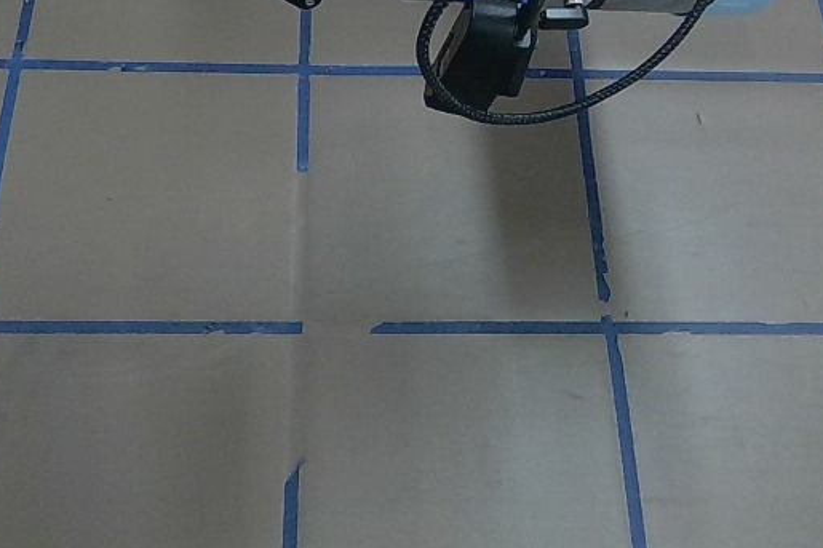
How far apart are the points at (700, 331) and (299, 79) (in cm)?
39.2
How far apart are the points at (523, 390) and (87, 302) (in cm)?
34.0
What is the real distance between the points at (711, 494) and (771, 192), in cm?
26.5
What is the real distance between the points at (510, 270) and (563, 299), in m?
0.047
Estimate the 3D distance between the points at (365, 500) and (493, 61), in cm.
39.4
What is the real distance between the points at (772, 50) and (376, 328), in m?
0.447
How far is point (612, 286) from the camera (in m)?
0.879
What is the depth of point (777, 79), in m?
0.989
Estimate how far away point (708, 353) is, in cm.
85.8
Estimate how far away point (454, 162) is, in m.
0.930
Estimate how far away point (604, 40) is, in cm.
99.9
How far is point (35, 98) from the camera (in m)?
0.944
